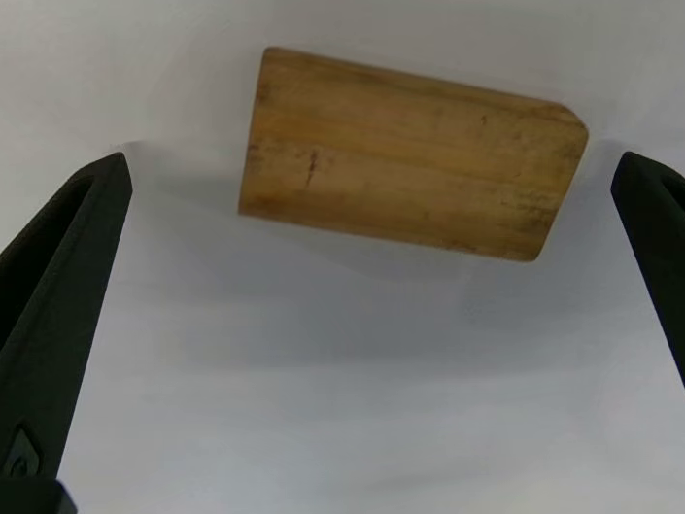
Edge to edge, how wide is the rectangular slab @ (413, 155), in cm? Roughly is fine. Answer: 3 centimetres
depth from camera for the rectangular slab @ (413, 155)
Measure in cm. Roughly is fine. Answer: The rectangular slab @ (413, 155) sits about 12 centimetres away.
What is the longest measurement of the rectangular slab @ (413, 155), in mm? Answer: 65 millimetres or so.
